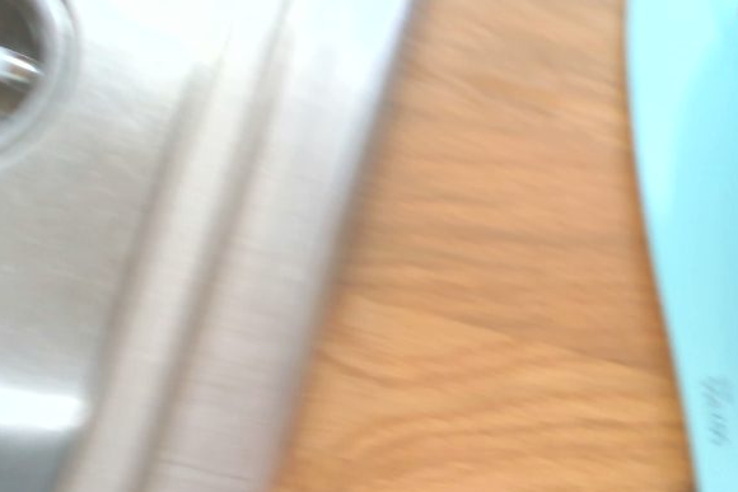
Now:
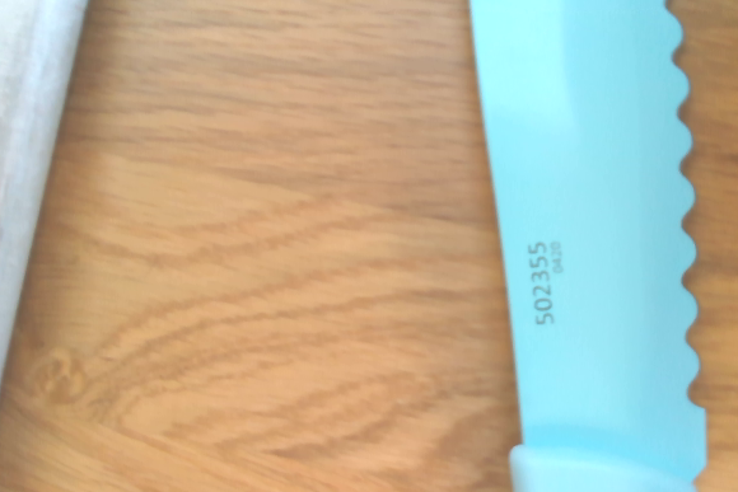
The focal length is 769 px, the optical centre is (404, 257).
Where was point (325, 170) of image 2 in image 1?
[524, 318]
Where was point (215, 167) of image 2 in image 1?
[438, 310]
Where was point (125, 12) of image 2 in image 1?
[378, 186]
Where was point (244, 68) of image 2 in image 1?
[467, 233]
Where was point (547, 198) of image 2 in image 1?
[708, 358]
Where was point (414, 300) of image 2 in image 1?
[589, 428]
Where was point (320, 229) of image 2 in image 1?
[517, 365]
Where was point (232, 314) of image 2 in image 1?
[442, 429]
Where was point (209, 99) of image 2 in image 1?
[437, 256]
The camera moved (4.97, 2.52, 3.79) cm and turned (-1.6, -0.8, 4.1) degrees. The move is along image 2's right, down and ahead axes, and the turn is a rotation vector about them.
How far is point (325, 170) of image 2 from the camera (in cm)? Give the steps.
Same point in image 1: (524, 318)
Lens distortion: small
Corrected for the turn = (524, 318) rotated by (1.6, 0.8, -4.1) degrees = (538, 287)
Shift in x = 538 - 325 = 213 px
Pixels from centre = 538 - 404 = 134 px
Depth = (focal length × move right - pixels from centre × move ahead) / shift = (769 × 4.97 - 134 × 3.79) / 213 = (3821.93 - 507.86) / 213 = 3314.07 / 213 = 15.6 cm
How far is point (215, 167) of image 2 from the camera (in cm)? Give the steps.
Same point in image 1: (438, 310)
Lens distortion: small
Corrected for the turn = (438, 310) rotated by (1.6, 0.8, -4.1) degrees = (452, 286)
Shift in x = 452 - 215 = 237 px
Pixels from centre = 452 - 404 = 48 px
Depth = (focal length × move right - pixels from centre × move ahead) / shift = (769 × 4.97 - 48 × 3.79) / 237 = (3821.93 - 181.92) / 237 = 3640.01 / 237 = 15.4 cm
